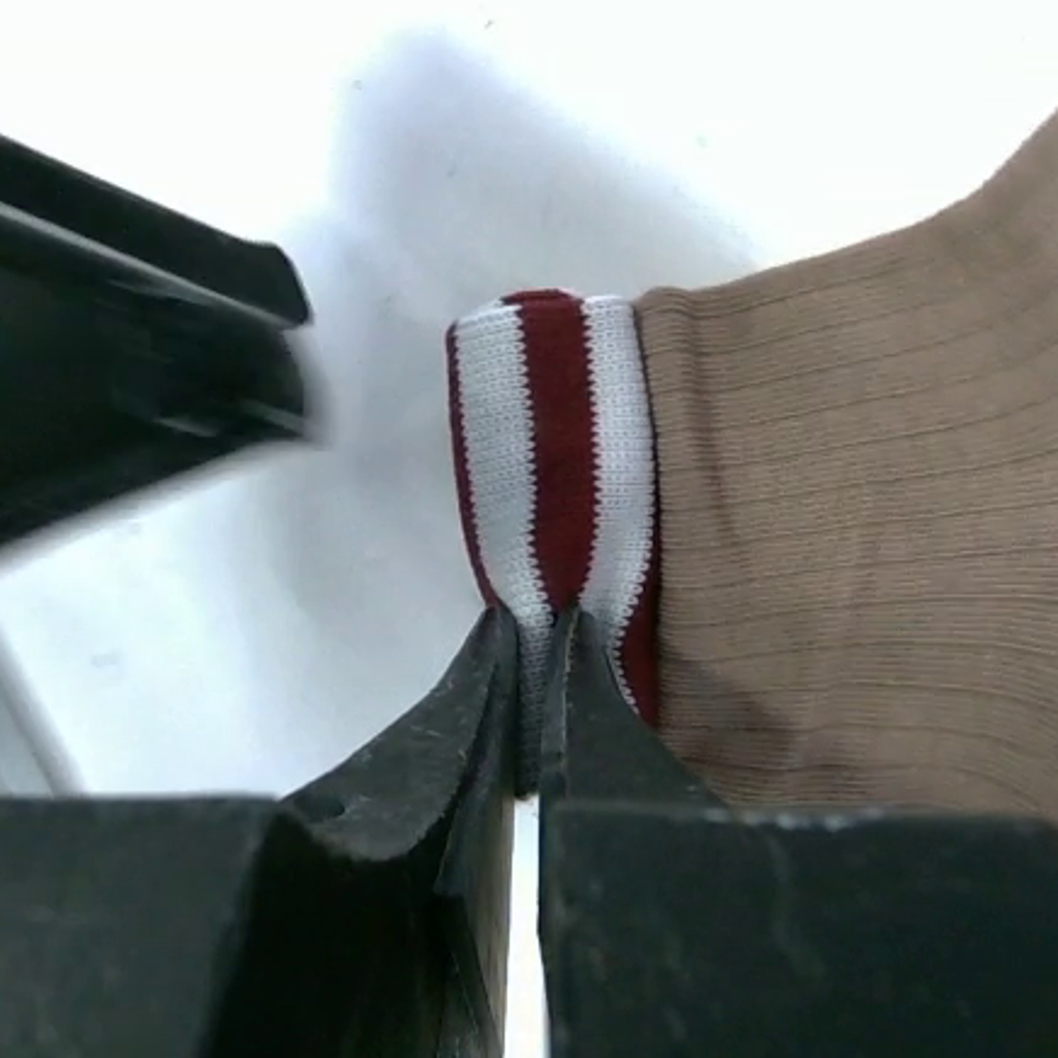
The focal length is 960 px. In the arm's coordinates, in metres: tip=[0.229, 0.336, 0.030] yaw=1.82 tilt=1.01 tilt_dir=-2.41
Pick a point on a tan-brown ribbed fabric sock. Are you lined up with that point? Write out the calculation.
Tan-brown ribbed fabric sock: at (996, 457)
Spot straight below the gripper: (594, 622)
Error right in the image ≈ 0.062 m
Error up in the image ≈ 0.026 m
Image right, in the arm's axes = (cos(yaw), sin(yaw)) = (cos(1.82), sin(1.82)) = (-0.247, 0.969)
Image up, in the arm's axes = (-sin(yaw), cos(yaw)) = (-0.969, -0.247)
Move = error right × image right + error up × image up = 0.062 × (-0.247, 0.969) + 0.026 × (-0.969, -0.247) = (-0.041, 0.054) m
New position = tip + move = (0.229, 0.336) + (-0.041, 0.054) = (0.188, 0.390) m
Length of the move = √((-0.041)² + 0.054²) = 0.068 m
Lined up (within 0.02 m)? 0.068 ≥ 0.02, so no
